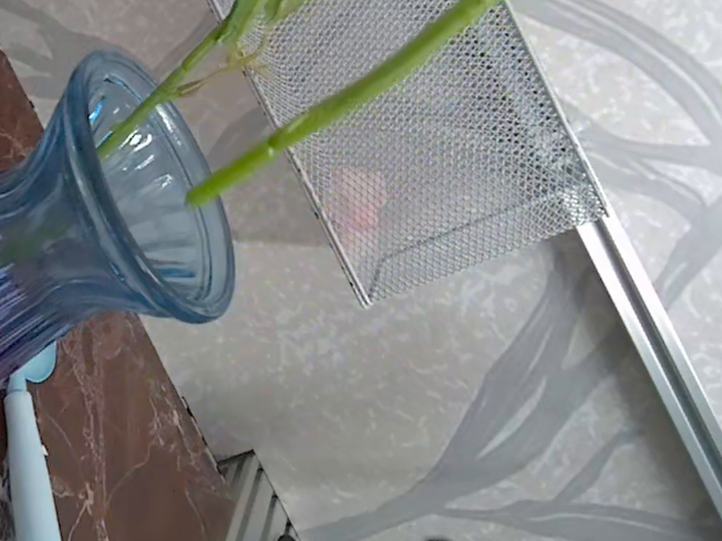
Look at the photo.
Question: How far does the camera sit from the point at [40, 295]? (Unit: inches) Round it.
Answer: The camera is 10 in from the point at [40, 295].

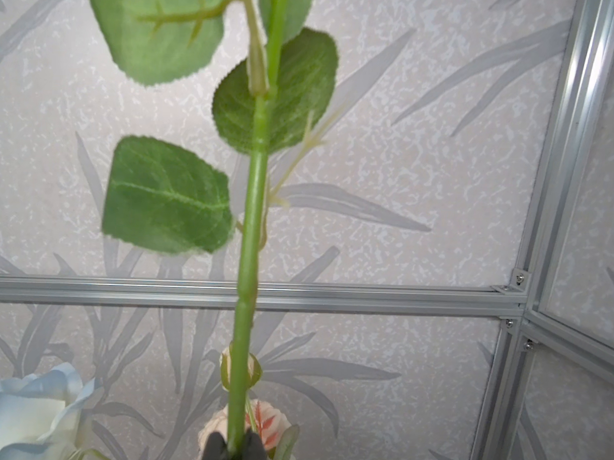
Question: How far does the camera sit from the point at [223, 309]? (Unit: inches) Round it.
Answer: The camera is 20 in from the point at [223, 309].

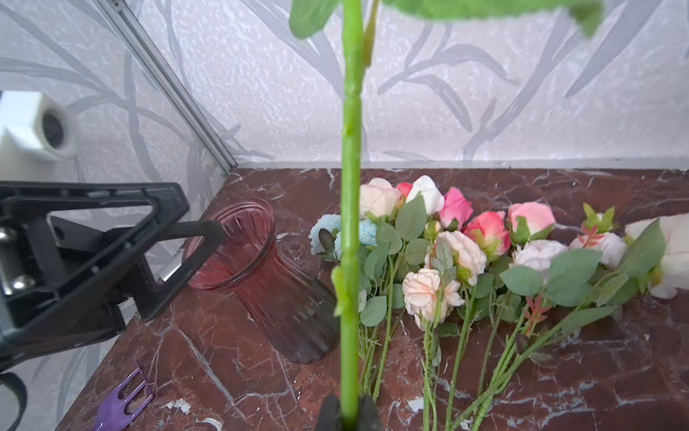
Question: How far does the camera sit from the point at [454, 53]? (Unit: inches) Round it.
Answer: The camera is 18 in from the point at [454, 53].

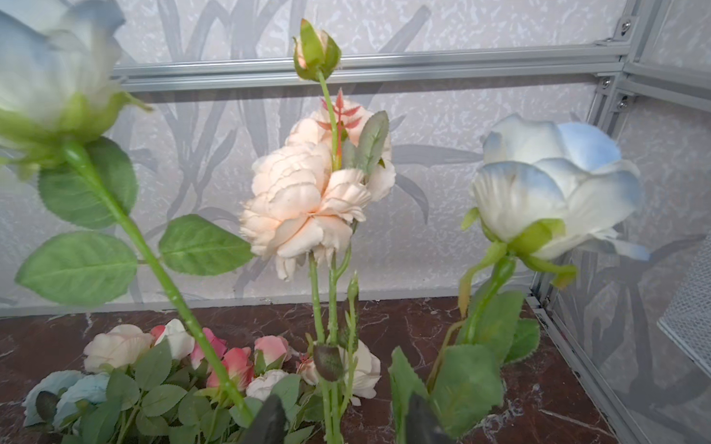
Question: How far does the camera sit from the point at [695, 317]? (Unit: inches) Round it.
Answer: The camera is 12 in from the point at [695, 317].

